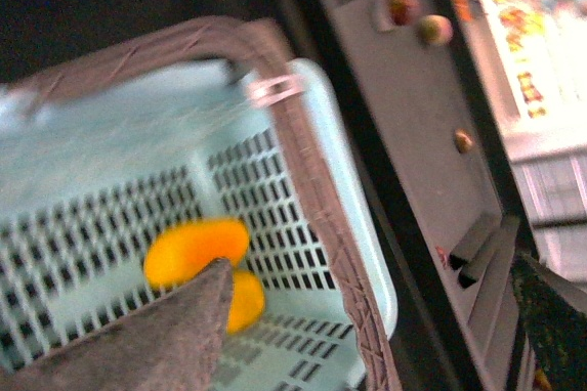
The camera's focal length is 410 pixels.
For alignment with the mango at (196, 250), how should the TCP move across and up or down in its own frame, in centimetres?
left: 14.2 centimetres; down: 19.8 centimetres
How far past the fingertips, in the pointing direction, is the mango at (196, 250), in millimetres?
244 millimetres
